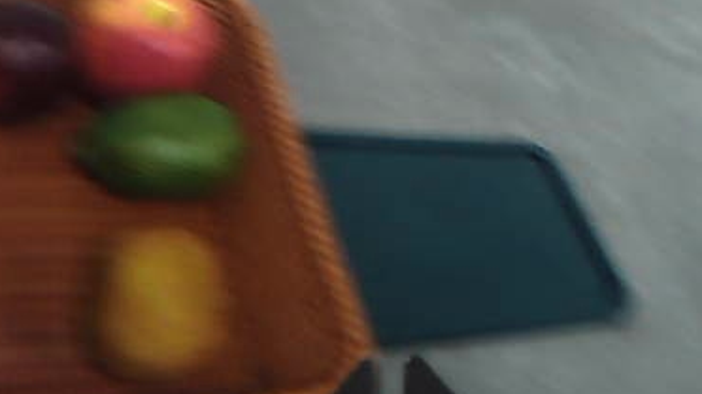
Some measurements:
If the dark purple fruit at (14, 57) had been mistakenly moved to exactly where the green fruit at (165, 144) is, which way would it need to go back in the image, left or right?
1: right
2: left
2

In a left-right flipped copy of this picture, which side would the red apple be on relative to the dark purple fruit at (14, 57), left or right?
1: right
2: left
2

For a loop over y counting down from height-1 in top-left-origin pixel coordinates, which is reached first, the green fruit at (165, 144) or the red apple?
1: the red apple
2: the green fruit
2

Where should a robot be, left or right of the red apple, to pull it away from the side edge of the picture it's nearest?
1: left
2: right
2

